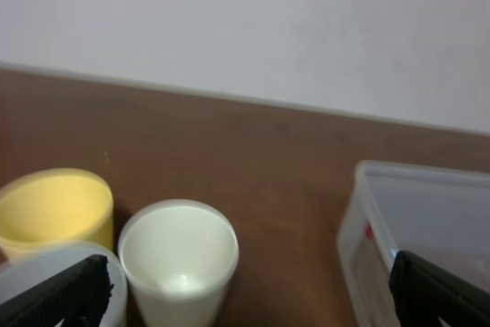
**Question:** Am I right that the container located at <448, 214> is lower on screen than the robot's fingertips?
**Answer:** No.

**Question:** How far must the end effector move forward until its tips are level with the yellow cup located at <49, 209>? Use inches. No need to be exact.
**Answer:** About 5 inches.

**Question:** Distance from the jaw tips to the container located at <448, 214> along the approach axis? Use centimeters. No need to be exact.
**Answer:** About 18 centimeters.

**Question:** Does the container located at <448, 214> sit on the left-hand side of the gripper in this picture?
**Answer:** No.

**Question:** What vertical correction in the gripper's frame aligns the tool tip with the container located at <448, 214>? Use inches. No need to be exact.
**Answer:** 4 inches down.

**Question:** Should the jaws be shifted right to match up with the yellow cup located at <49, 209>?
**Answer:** No.

